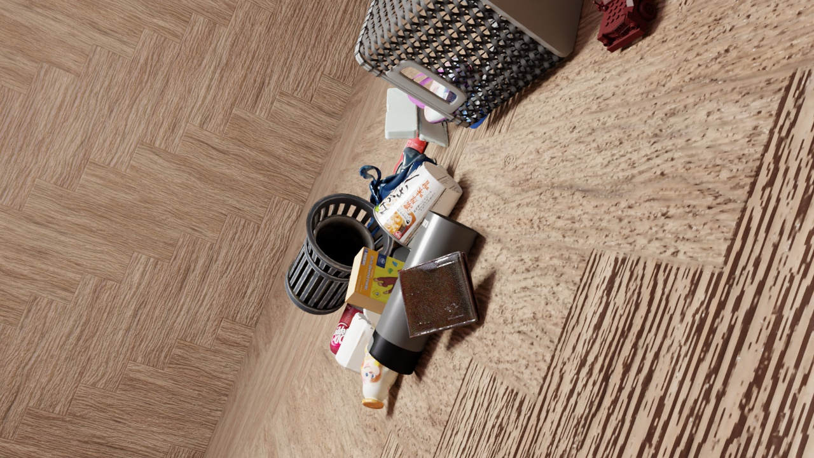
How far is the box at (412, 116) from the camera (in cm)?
123.7
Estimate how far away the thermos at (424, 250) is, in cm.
89.5
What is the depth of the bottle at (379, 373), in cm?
95.9
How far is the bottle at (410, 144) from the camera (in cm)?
133.6
